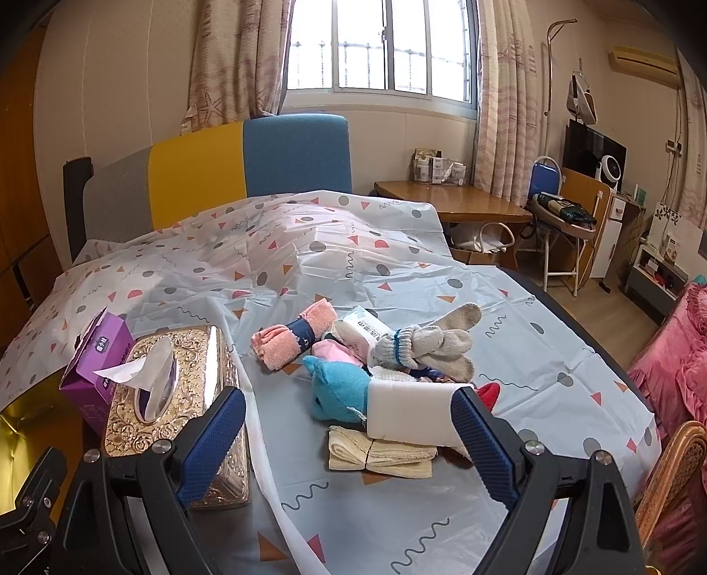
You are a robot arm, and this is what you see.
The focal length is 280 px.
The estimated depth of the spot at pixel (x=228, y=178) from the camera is 33.6 in.
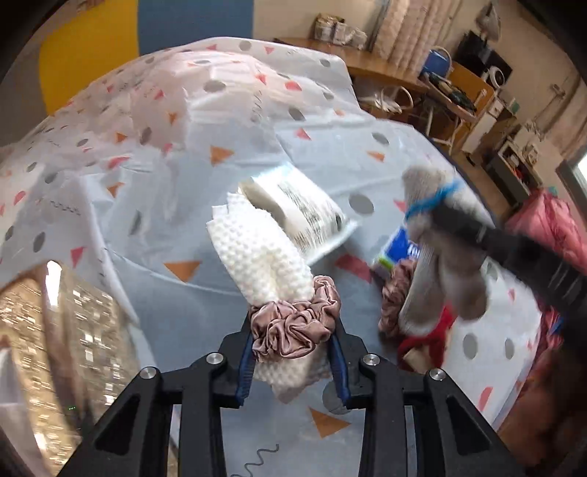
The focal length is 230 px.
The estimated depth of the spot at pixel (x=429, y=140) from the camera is 15.0 in.
